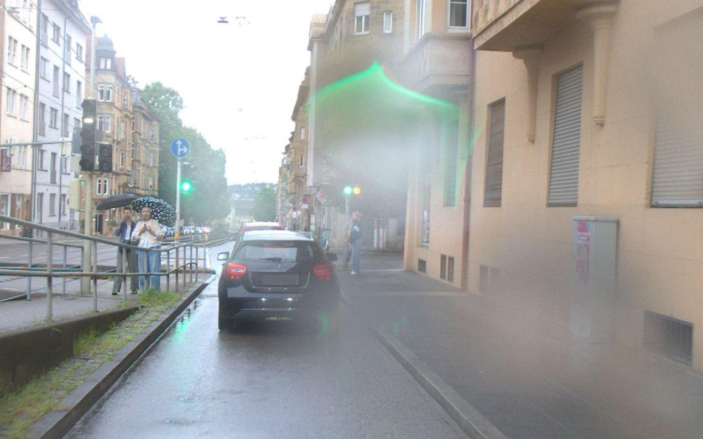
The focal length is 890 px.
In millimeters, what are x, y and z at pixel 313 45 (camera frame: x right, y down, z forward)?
(-3120, -13541, 72912)

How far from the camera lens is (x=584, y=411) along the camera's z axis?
23.6 ft

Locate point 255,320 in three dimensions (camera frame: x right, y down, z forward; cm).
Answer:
(-132, 132, 1220)

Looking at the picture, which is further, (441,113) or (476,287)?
(441,113)

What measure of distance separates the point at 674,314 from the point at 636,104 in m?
2.61

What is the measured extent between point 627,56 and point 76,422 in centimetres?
804

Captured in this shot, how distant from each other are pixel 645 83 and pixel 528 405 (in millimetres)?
5035

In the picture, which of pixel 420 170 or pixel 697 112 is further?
pixel 420 170

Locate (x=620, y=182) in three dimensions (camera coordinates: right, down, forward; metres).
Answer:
(3.38, -0.45, 11.49)

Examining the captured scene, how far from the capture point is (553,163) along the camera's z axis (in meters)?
14.3

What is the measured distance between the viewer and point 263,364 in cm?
991

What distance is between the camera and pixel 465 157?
20163mm

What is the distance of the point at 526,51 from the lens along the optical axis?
14831mm

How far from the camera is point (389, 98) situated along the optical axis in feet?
174

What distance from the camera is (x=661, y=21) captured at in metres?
10.5

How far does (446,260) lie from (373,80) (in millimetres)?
31603

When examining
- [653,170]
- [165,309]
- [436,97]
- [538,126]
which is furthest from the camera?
[436,97]

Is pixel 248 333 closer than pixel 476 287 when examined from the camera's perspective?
Yes

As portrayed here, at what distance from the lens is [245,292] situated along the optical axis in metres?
12.2

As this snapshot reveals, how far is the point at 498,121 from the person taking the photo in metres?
18.1

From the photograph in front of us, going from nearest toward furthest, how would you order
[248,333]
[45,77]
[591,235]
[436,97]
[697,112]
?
[697,112], [591,235], [248,333], [436,97], [45,77]

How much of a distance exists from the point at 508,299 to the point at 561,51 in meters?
4.61

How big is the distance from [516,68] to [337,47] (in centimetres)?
4668
